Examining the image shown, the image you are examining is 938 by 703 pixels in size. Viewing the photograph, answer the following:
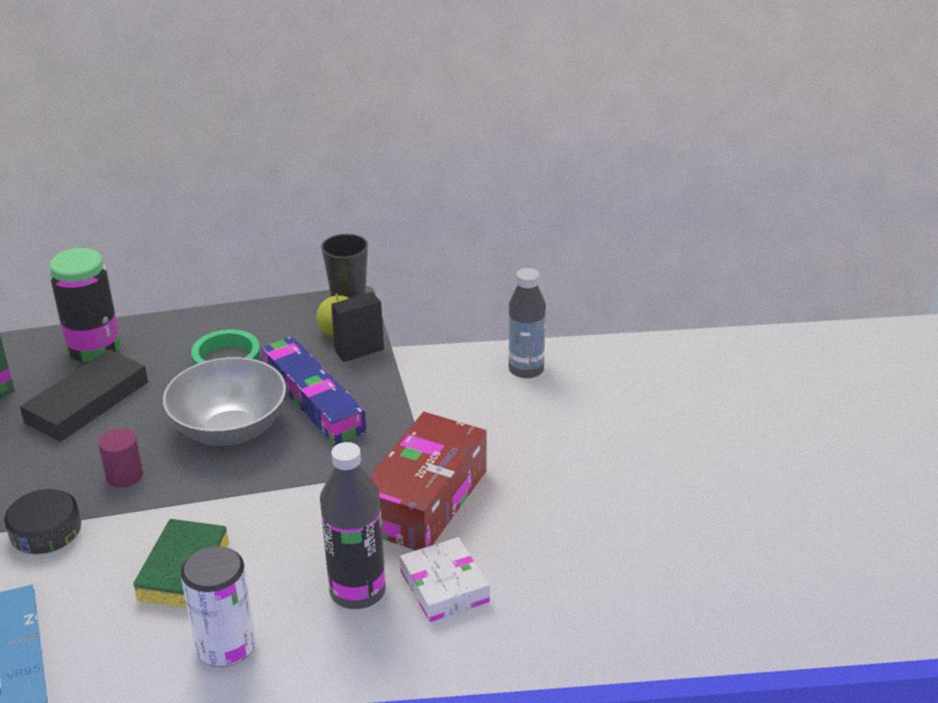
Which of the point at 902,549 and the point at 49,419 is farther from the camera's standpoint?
the point at 49,419

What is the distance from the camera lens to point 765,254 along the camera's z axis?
7.615ft

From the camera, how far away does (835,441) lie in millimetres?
1744

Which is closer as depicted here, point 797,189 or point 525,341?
point 525,341

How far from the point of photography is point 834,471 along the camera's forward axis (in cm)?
169.6

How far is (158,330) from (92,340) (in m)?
0.117

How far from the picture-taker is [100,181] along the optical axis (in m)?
2.129

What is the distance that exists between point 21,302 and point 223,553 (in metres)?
1.009

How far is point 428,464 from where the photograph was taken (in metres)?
1.611

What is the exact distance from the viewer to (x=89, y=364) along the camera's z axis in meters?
1.850

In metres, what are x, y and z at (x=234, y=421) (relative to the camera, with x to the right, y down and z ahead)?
(-0.313, 0.093, 1.785)

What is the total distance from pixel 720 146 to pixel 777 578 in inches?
34.70

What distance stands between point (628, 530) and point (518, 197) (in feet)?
2.527

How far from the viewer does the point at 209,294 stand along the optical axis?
7.442ft

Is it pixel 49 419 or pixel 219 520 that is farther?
pixel 49 419

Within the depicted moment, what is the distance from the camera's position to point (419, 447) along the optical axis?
1638 mm

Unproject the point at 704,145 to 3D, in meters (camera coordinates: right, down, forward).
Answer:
(0.385, -0.337, 2.187)

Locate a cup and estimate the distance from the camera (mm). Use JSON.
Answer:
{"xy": [345, 264], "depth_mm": 1936}
